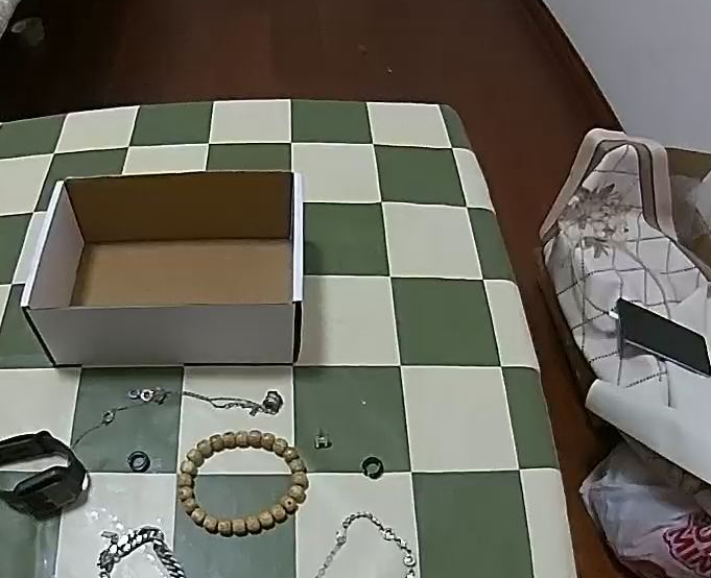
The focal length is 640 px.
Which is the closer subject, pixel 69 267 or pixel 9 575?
pixel 9 575

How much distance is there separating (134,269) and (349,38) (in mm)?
1220

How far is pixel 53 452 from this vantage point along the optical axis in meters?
0.377

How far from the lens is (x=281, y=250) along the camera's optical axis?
1.625ft

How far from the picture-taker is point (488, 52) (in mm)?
1551

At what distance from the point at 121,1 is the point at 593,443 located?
5.218ft

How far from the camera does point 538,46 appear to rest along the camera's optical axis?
5.304 ft

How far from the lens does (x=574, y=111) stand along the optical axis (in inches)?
57.05

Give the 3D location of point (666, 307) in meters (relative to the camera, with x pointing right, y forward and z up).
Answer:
(0.439, 0.837, -0.010)

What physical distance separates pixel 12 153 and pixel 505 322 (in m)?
0.473

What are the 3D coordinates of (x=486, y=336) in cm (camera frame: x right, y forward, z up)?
(9.6, 46.7, -3.3)

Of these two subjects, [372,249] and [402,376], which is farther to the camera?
[372,249]

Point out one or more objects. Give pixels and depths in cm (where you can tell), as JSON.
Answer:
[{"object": "open cardboard box", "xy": [167, 265], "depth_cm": 47.6}, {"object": "black wristband", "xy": [31, 474], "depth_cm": 36.6}, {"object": "table", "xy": [455, 202], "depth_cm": 55.1}, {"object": "wooden bead bracelet", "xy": [243, 482]}, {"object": "fine chain necklace", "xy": [195, 398]}]

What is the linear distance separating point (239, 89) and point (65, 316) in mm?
1070

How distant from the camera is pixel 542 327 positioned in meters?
1.028

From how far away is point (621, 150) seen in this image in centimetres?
84.0

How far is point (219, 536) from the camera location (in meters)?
0.358
